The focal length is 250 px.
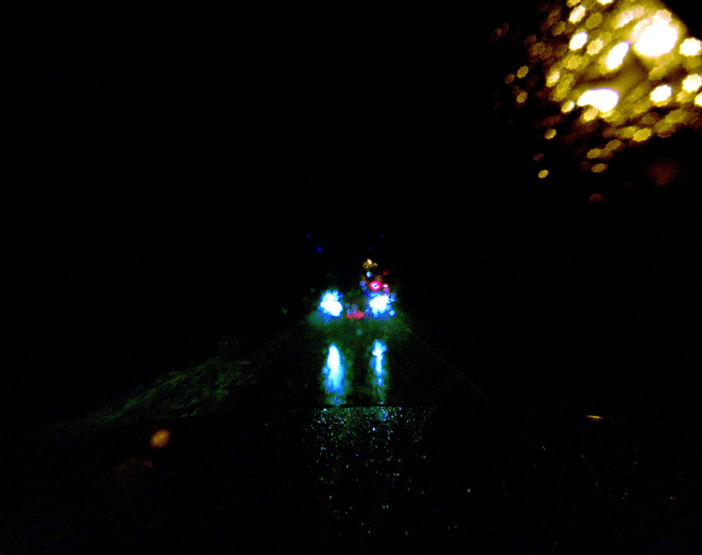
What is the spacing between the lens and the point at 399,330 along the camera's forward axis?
26.0 ft

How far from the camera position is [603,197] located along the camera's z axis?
33.4ft

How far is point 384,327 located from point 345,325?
1.73m

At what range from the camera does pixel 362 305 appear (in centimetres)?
761

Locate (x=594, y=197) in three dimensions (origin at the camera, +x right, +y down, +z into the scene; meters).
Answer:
(9.95, -3.41, 10.15)

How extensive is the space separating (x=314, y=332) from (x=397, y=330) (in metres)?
2.69

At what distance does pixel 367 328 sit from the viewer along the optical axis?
25.9ft

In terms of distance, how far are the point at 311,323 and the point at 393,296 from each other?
44.7 feet

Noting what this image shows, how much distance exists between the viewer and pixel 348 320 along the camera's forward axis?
7792 millimetres

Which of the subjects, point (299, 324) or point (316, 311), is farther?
point (316, 311)

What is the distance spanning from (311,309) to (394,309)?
4658mm

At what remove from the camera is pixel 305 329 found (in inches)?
340

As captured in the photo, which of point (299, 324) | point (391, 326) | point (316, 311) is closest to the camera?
point (391, 326)

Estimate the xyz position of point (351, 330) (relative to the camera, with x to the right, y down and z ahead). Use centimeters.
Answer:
(-4, 159, 785)

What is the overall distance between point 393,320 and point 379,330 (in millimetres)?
1842

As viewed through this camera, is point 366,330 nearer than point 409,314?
Yes

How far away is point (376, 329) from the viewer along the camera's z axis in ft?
27.2

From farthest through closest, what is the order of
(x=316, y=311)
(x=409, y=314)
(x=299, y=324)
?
(x=316, y=311), (x=409, y=314), (x=299, y=324)

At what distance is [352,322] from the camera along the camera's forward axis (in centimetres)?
775

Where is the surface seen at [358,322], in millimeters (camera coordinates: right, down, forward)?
(182, 1286, 7484)

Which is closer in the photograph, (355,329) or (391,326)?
(355,329)

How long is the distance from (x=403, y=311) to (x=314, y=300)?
27.5ft

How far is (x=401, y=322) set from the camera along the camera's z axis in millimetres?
9598
